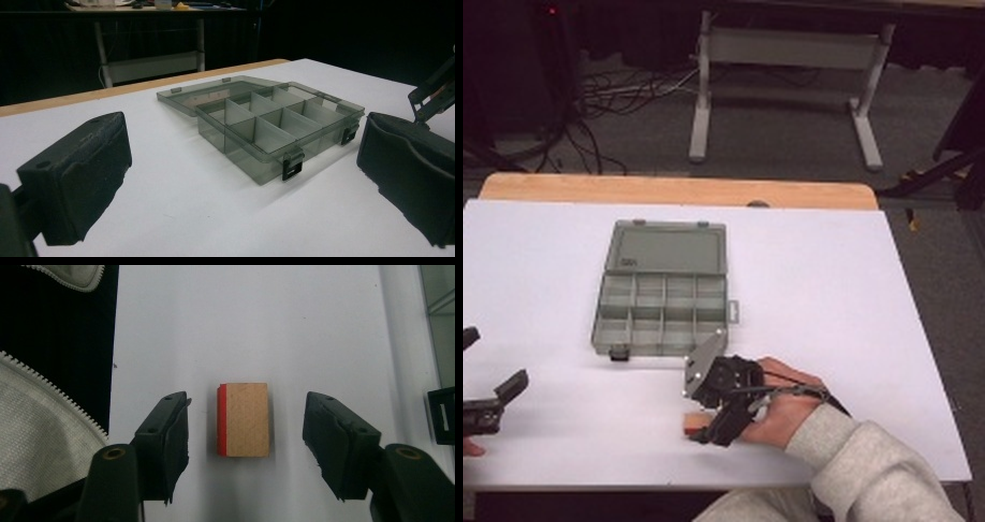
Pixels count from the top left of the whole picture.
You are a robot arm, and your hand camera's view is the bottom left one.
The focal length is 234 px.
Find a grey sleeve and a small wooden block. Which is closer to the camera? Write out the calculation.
Grey sleeve: at (37, 426), depth ~ 14.4 cm
Small wooden block: at (243, 420), depth ~ 11.1 cm
Comparison: 11.1 < 14.4
Closer to the camera: small wooden block
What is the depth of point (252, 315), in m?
0.14
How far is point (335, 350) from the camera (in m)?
0.13
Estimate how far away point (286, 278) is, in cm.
14.0
